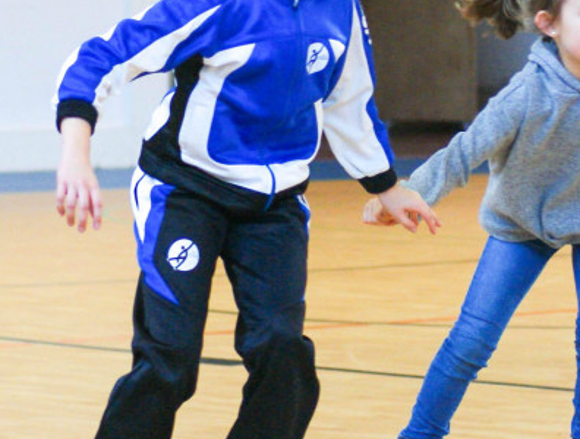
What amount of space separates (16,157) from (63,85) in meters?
18.1

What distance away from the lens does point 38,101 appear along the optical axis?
23.4 metres

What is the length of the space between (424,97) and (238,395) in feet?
62.8

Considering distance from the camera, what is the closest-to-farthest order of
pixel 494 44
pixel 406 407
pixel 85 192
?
pixel 85 192, pixel 406 407, pixel 494 44

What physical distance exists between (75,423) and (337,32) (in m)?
3.04

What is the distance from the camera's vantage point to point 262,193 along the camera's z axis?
5.44 metres

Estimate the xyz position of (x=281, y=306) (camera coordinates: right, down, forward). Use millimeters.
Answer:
(-11, 119, 5404)

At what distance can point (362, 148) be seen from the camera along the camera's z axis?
227 inches

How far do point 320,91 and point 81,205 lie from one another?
646mm

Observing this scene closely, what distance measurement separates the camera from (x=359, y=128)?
5.75 m

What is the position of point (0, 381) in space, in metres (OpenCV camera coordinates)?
(-0.70, 0.39, 9.57)

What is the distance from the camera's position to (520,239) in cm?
628

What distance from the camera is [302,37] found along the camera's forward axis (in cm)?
546

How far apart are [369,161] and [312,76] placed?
33 cm

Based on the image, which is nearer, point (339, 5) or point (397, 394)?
point (339, 5)

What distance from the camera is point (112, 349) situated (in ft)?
34.7

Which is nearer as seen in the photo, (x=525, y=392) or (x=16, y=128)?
(x=525, y=392)

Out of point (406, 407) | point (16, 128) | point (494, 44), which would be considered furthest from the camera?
point (494, 44)

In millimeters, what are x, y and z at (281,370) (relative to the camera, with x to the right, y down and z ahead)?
(-11, 208, 5426)

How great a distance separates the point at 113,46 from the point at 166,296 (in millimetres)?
352

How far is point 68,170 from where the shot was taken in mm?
5036

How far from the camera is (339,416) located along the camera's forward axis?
8571mm

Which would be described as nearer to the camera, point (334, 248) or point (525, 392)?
point (525, 392)
